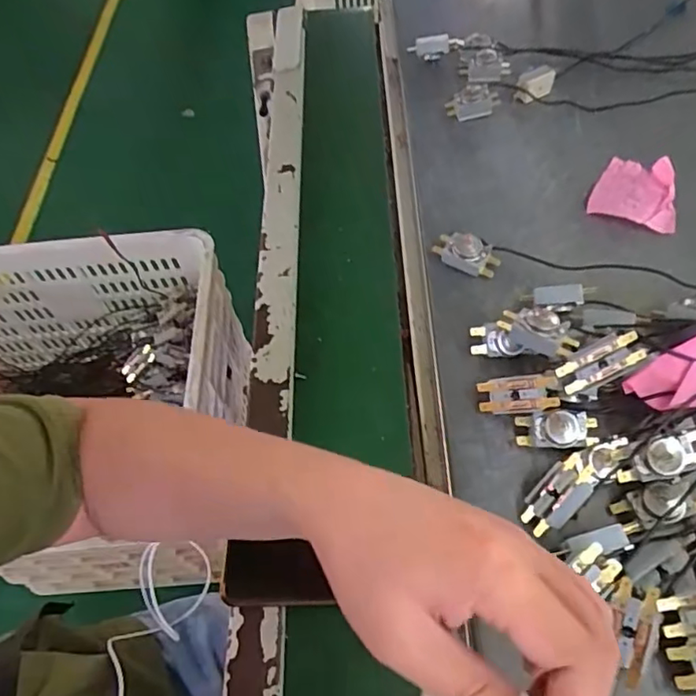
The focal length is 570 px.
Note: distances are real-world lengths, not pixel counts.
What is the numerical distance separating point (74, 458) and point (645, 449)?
36.6 cm

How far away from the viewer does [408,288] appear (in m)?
0.551

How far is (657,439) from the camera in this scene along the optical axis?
37.6 centimetres

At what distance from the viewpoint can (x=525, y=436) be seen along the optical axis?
42.0 centimetres

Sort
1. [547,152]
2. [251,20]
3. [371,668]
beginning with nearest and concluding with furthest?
1. [371,668]
2. [547,152]
3. [251,20]

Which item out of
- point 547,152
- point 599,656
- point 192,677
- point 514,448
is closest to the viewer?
point 599,656

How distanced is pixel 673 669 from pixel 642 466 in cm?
12.1

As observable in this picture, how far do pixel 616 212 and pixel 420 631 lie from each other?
463mm

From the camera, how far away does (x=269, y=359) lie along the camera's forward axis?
51.8 cm

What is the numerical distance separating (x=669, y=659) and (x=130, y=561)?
81.3 centimetres

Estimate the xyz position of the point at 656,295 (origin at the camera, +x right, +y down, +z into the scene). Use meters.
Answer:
(0.249, -0.042, 0.456)

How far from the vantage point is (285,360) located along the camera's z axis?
515 millimetres

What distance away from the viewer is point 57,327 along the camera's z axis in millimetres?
922

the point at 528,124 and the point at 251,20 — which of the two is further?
the point at 251,20

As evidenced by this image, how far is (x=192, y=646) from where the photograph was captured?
19.60 inches

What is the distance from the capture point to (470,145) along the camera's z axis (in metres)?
0.605

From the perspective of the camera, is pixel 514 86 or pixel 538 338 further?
pixel 514 86

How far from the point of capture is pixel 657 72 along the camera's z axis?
0.651 m

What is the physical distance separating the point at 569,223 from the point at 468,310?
0.470 feet

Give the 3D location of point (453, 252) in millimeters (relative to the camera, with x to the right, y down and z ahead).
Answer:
(95, -86, 512)

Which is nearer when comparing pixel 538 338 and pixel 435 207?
pixel 538 338

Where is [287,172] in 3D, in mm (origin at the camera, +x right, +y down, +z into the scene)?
(-67, -196, 641)

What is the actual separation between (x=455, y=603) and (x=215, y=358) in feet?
1.977
